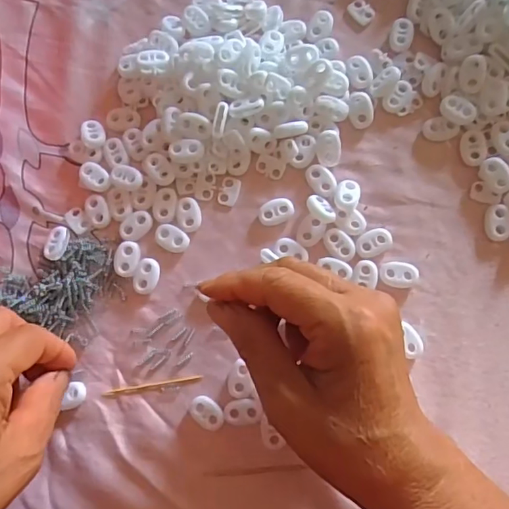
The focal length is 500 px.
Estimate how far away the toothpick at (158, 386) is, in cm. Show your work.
Endpoints: (102, 394), (201, 378)
Physical size ≈ 6.1 cm
Size in pixels = √((201 - 102)² + (394 - 378)²) = 100 px
Depth = focal length × physical size / size in pixels = 500 × 6.1 / 100 = 30.5 cm
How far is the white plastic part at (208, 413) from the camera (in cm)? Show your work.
Endpoints: (193, 399), (220, 427)
Physical size ≈ 2.3 cm
Size in pixels = √((220 - 193)² + (427 - 399)²) = 39 px
Depth = focal length × physical size / size in pixels = 500 × 2.3 / 39 = 29.5 cm
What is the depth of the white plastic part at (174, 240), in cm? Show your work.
Endpoints: (155, 230), (188, 246)
Physical size ≈ 2.3 cm
Size in pixels = √((188 - 155)² + (246 - 230)²) = 37 px
Depth = focal length × physical size / size in pixels = 500 × 2.3 / 37 = 31.1 cm
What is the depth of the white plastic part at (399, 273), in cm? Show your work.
Endpoints: (379, 274), (419, 274)
Physical size ≈ 2.4 cm
Size in pixels = 419 - 379 = 40 px
Depth = focal length × physical size / size in pixels = 500 × 2.4 / 40 = 30.0 cm
